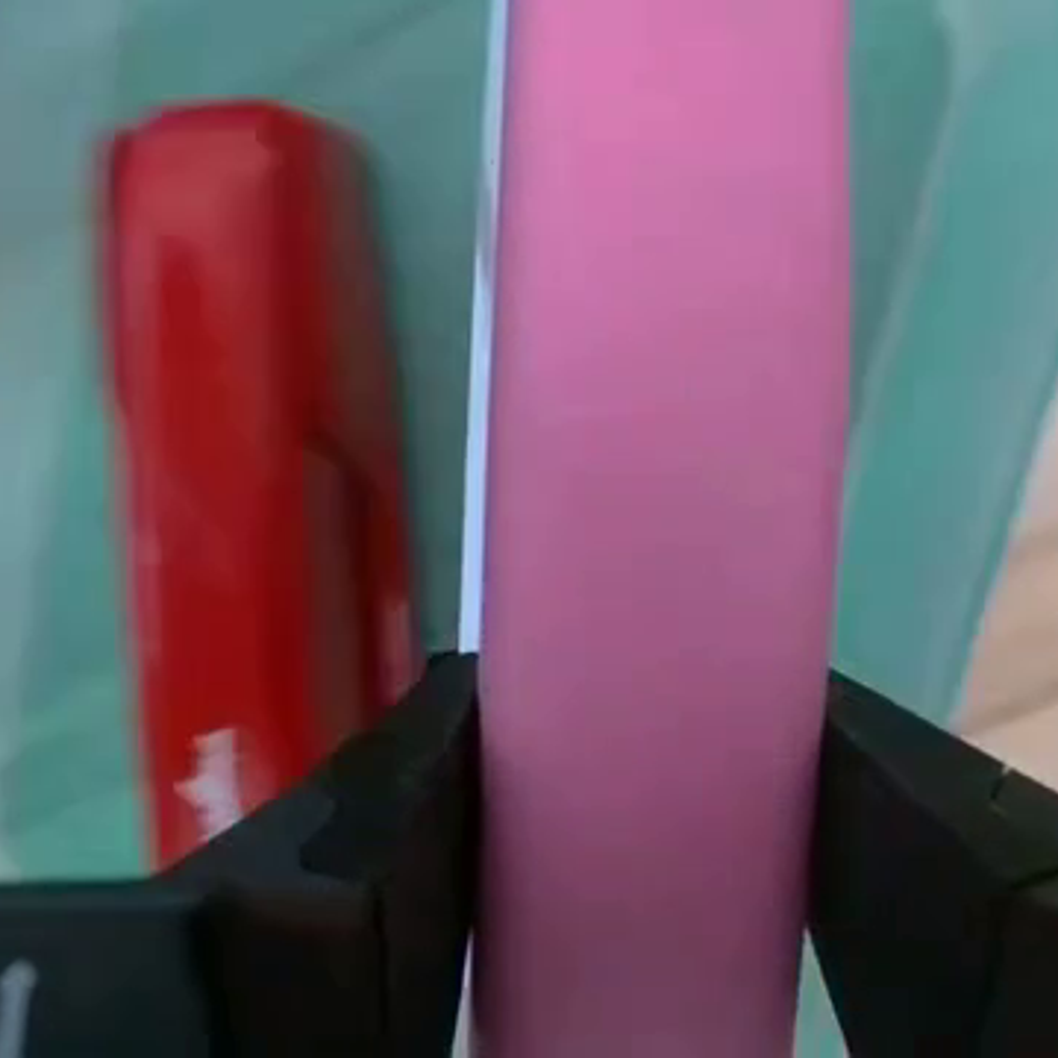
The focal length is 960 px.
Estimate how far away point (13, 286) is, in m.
0.203
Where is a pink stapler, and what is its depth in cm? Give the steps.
Position in the image: (656, 442)
Edge pixels: (485, 521), (838, 536)
Apparent size = sqrt((838 - 485)**2 + (536 - 521)**2) = 353 px
Real size ~ 3.1 cm
Depth = focal length * real size / apparent size = 960 * 3.1 / 353 = 8.4 cm
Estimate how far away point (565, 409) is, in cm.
8.1
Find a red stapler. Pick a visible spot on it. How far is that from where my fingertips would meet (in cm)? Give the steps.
Where the fingertips would meet: pixel (634, 705), depth ~ 11.0 cm
Red stapler: pixel (251, 471), depth ~ 15.3 cm
Forward = object depth - fingertip depth = 15.3 - 11.0 = 4.3 cm
Right of the fingertips ~ -5.7 cm
Down from the fingertips ~ -3.0 cm
Straight-line distance = sqrt(forward**2 + right**2 + down**2) = sqrt(4.3**2 + (-5.7)**2 + (-3.0)**2) = 7.7 cm
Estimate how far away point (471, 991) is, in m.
0.088
